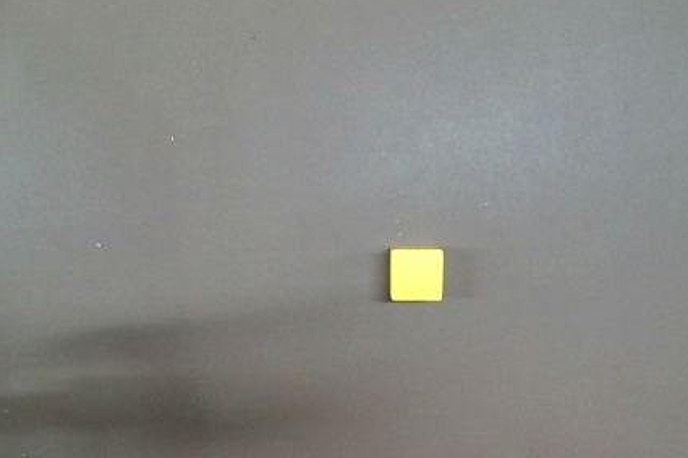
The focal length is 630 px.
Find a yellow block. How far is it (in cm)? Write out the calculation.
Location: (416, 267)
Edge pixels: (390, 275), (442, 275)
Apparent span = 442 − 390 = 52 px
Physical span ≈ 5.1 cm
Depth = focal length × physical span ÷ apparent span = 630 × 5.1 ÷ 52 = 61.8 cm
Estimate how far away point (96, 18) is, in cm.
62.5
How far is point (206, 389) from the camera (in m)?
0.688
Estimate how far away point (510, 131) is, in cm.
63.1
